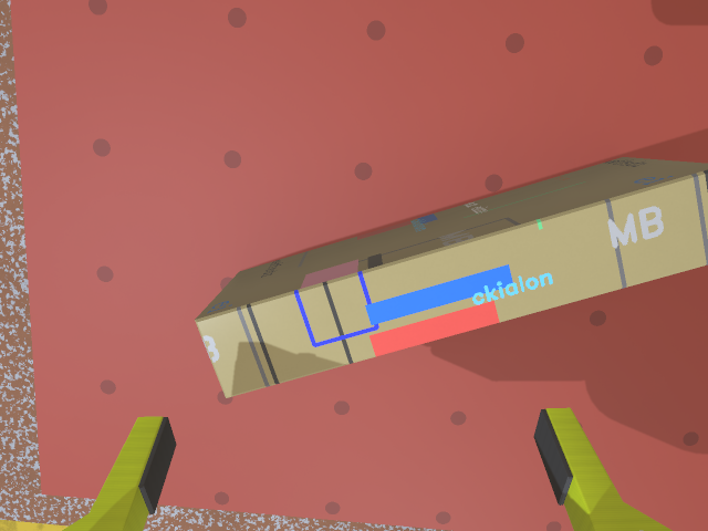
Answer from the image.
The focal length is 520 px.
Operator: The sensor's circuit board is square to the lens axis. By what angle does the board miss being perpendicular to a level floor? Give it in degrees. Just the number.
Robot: 76
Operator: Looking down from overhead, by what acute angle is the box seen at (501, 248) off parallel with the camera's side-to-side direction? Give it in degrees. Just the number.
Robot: 17
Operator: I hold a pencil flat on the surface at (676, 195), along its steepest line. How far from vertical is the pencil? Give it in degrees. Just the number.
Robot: 90
